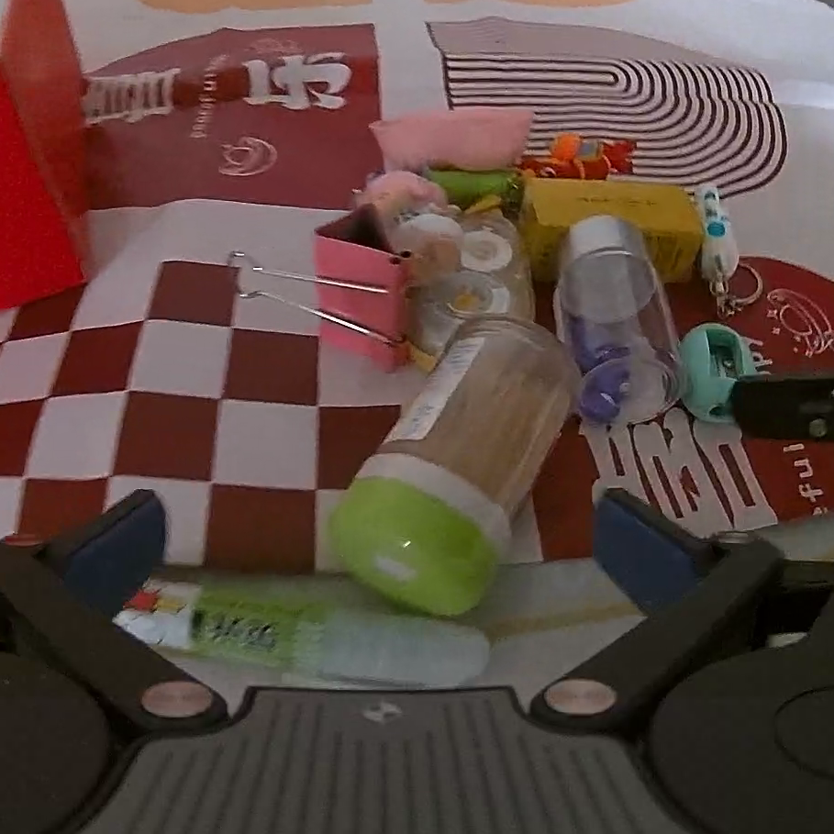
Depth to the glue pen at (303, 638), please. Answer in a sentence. The camera sees the glue pen at (303, 638) at a depth of 16.2 centimeters.
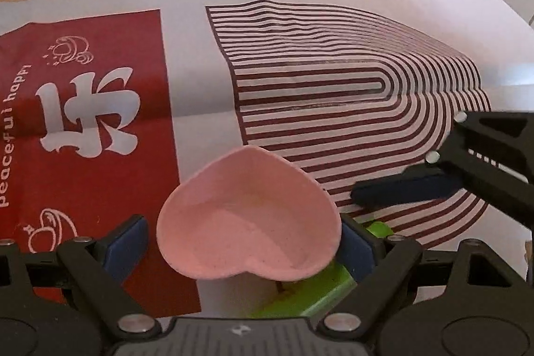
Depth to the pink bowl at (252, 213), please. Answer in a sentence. The camera sees the pink bowl at (252, 213) at a depth of 14.6 centimeters.
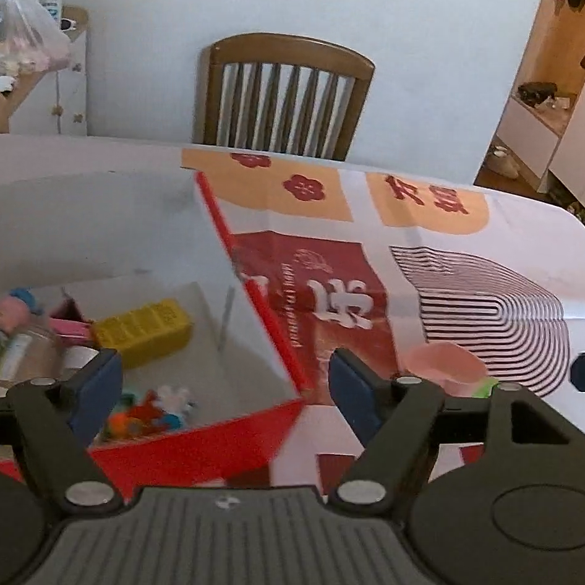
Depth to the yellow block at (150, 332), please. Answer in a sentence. The camera sees the yellow block at (150, 332) at a depth of 33.3 centimeters.
